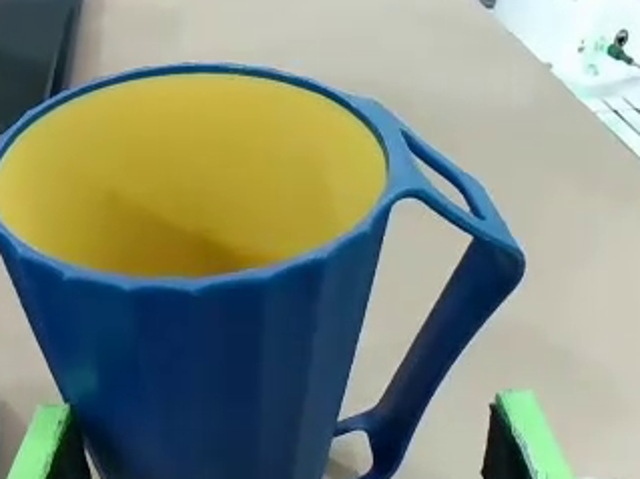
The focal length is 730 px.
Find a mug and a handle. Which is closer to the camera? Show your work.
Mug: pixel (191, 213), depth ≈ 18.0 cm
Handle: pixel (490, 269), depth ≈ 14.8 cm
Compare the depths: 14.8 < 18.0
Closer to the camera: handle
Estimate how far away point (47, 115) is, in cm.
15.0
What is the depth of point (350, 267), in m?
0.116
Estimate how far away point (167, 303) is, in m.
0.102
